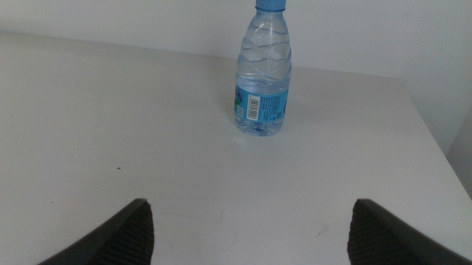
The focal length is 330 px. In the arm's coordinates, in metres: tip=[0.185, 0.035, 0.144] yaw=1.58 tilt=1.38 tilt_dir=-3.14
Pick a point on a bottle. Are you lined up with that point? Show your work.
Bottle: at (264, 63)
Going straight down, the gripper lands: below the picture
Error right in the picture ≈ 0.026 m
Error up in the picture ≈ 0.276 m
Picture right, in the arm's axes = (cos(yaw), sin(yaw)) = (cos(1.58), sin(1.58)) = (-0.009, 1.000)
Picture up, in the arm's axes = (-sin(yaw), cos(yaw)) = (-1.000, -0.009)
Move = error right × picture right + error up × picture up = 0.026 × (-0.009, 1.000) + 0.276 × (-1.000, -0.009) = (-0.276, 0.024) m
New position = tip + move = (0.185, 0.035) + (-0.276, 0.024) = (-0.091, 0.059) m
Distance to move = √((-0.276)² + 0.024²) = 0.277 m
Lined up (within 0.02 m)? 0.277 ≥ 0.02, so no
